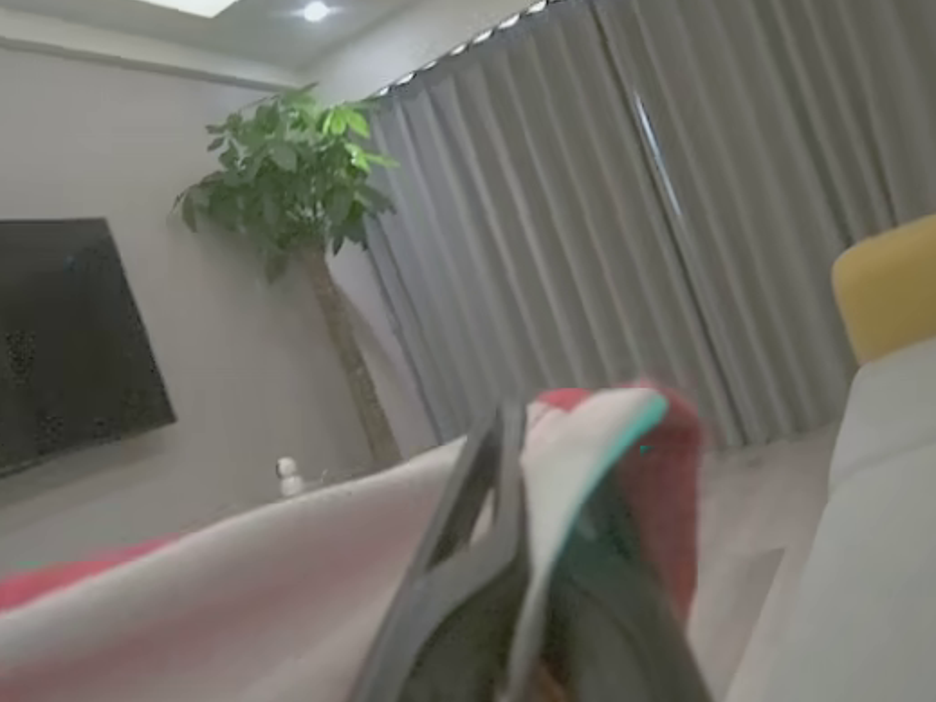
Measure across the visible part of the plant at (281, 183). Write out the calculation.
Physical span ~ 71.5 cm
Endpoints: (188, 223), (366, 148)
Span in the image = sqrt((366 - 188)**2 + (223 - 148)**2) = 193 px
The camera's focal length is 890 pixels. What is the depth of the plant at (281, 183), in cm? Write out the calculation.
Depth = focal length * physical span / span in the image = 890 * 71.5 / 193 = 329.7 cm
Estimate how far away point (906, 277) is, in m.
2.540
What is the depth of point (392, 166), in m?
3.840
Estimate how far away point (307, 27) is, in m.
3.850
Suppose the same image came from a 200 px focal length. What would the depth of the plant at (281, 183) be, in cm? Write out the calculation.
Depth = focal length * physical span / span in the image = 200 * 71.5 / 193 = 74.1 cm
